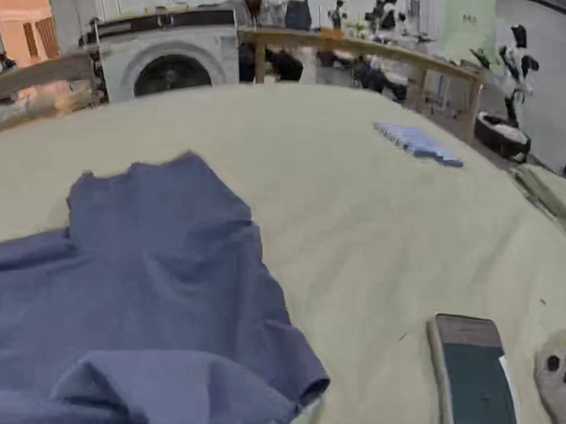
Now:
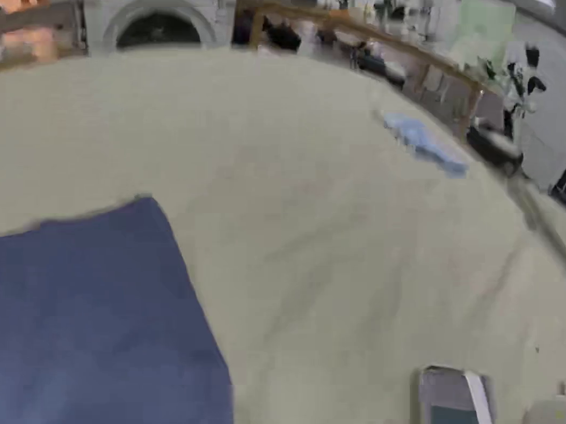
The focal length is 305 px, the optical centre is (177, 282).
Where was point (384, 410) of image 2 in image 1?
[404, 351]
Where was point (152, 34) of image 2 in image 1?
[166, 78]
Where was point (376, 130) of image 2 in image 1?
[377, 140]
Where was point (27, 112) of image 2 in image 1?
[75, 156]
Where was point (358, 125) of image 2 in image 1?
[361, 139]
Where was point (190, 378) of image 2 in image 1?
[252, 334]
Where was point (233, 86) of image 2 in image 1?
[249, 119]
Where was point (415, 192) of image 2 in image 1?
[415, 187]
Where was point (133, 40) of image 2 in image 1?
[149, 87]
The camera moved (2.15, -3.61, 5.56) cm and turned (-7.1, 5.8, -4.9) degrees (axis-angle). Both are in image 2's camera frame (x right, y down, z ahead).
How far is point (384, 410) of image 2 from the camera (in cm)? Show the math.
Same point in image 1: (404, 351)
Lens distortion: too large to triangulate
Depth ≈ 14.2 cm
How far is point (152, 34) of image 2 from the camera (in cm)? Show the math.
Same point in image 1: (166, 78)
Lens distortion: too large to triangulate
Depth ≈ 97.4 cm
